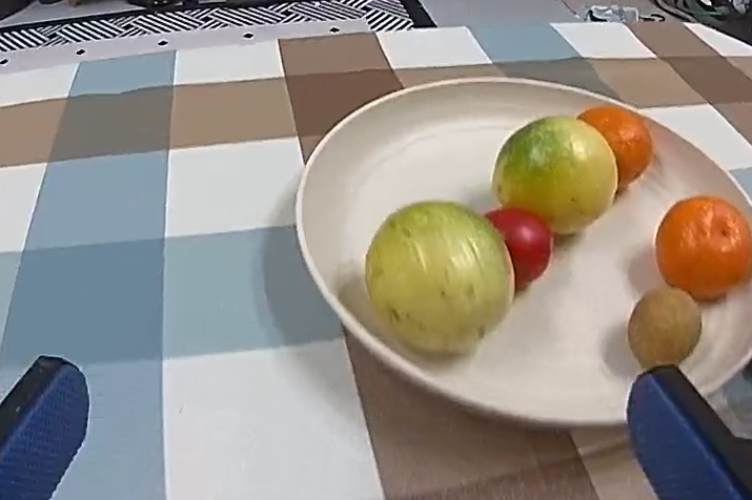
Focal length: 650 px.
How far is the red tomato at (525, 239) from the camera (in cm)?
24.0
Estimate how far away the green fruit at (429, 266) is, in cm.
20.7
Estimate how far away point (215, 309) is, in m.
0.239
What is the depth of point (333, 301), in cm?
20.6
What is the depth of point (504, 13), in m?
1.643
